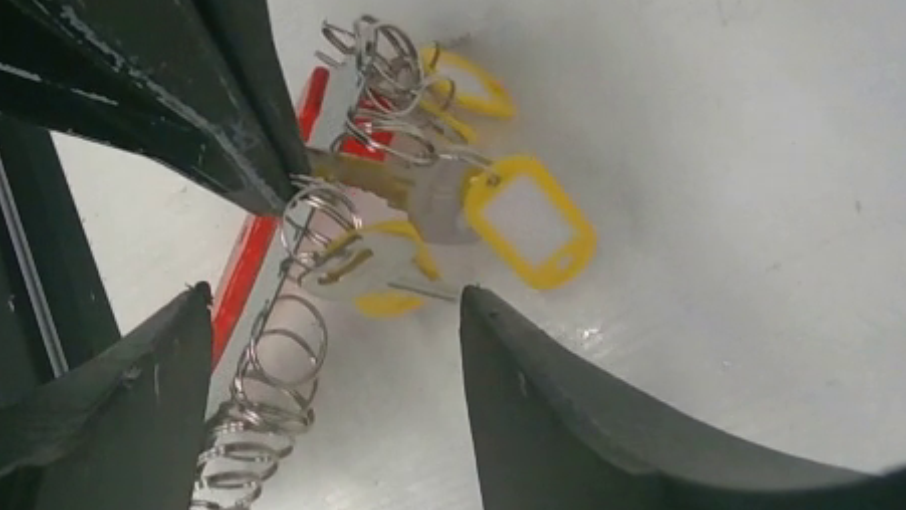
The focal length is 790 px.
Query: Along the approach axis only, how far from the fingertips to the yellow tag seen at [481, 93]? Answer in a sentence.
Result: The fingertips would draw even with the yellow tag seen at [481, 93] after a forward move of 10.3 cm.
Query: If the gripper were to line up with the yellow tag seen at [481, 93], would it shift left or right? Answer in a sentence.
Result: In the photo, the yellow tag seen at [481, 93] is found to the right of the gripper.
